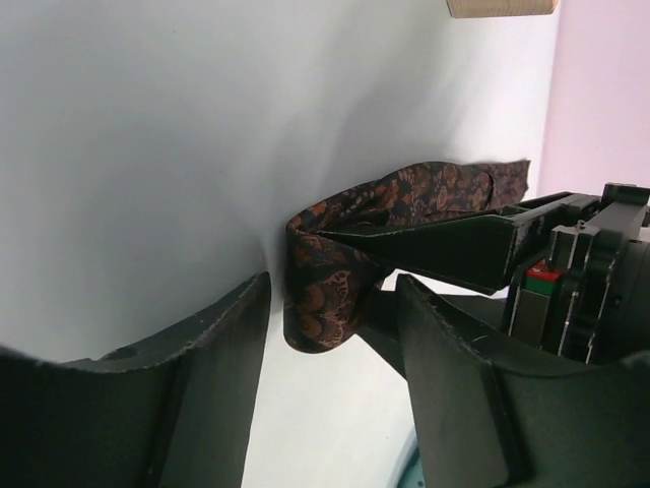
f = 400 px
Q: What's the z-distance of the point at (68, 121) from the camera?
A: It's about 9.3 cm away.
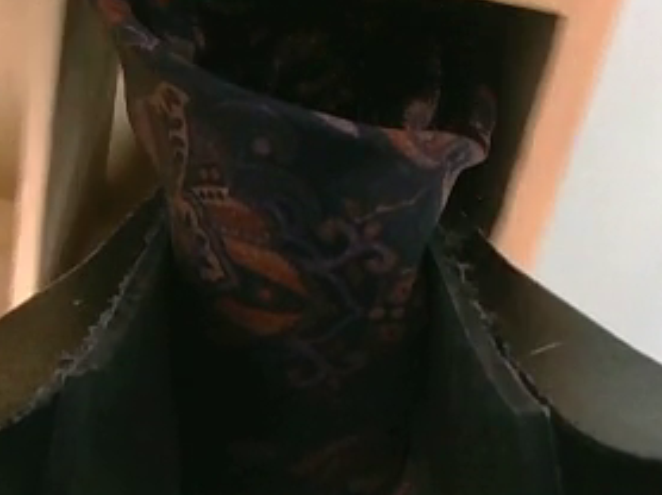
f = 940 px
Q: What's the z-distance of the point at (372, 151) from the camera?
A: It's about 10.0 cm away.
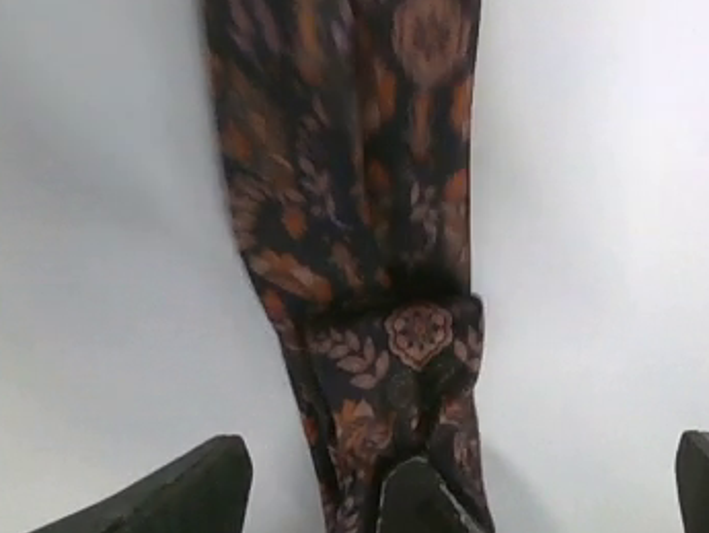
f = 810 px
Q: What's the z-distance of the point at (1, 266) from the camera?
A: It's about 20.8 cm away.
